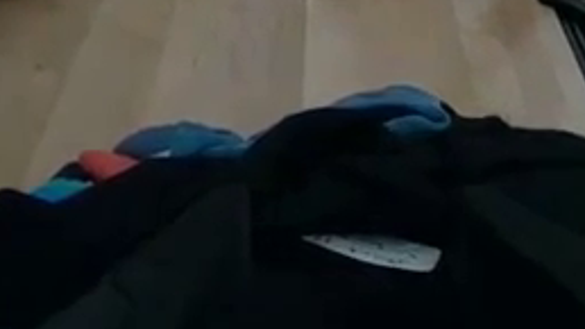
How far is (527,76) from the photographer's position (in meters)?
0.56

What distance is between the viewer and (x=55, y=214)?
0.631ft

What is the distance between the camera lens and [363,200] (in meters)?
0.23

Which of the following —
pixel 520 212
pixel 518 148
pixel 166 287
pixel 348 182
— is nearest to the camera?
pixel 166 287

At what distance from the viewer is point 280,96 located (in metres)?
0.43

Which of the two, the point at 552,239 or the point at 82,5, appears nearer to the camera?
the point at 552,239

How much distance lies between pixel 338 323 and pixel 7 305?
0.08 meters

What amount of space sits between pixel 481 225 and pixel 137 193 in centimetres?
12.7

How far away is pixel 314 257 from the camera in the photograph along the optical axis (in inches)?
8.19

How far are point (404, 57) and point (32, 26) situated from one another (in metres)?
0.25

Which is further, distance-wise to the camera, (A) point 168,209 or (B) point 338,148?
(B) point 338,148

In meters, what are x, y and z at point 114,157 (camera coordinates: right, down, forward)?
(-0.071, -0.003, 0.292)

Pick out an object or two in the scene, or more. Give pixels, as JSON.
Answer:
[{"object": "black garment", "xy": [468, 271]}]

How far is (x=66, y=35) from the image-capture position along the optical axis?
394 mm

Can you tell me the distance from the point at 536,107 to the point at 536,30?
11.9 cm

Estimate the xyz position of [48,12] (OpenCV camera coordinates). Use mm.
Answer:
(-135, -84, 400)

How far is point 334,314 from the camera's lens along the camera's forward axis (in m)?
0.20

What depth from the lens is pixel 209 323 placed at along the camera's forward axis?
7.8 cm
